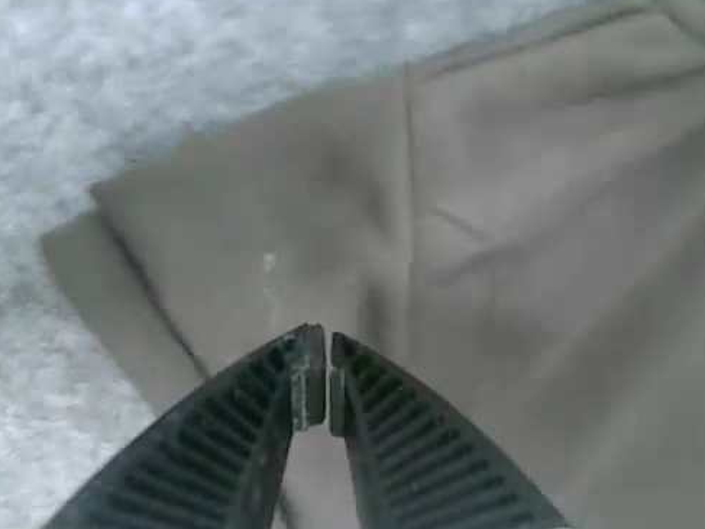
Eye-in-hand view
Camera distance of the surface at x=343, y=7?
138 mm
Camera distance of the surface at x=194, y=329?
162 mm
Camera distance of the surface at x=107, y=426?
183 mm
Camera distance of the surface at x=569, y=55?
142 mm
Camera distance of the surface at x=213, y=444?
97 mm
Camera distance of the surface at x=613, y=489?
180 mm
